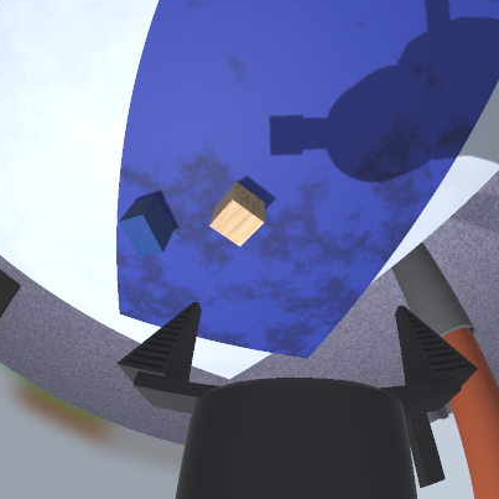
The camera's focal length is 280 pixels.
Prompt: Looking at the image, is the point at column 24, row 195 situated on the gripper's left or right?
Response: Going by the photo, left.

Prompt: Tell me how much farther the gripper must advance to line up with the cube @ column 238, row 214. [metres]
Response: About 0.108 m along the axis.

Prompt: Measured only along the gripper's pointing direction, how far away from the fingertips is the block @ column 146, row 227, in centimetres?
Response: It's 10.0 cm.

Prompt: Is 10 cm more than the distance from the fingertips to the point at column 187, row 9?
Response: No.

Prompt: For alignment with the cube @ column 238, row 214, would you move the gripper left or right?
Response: Left, that's it.

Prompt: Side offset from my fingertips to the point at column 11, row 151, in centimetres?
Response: It's 31.4 cm left.

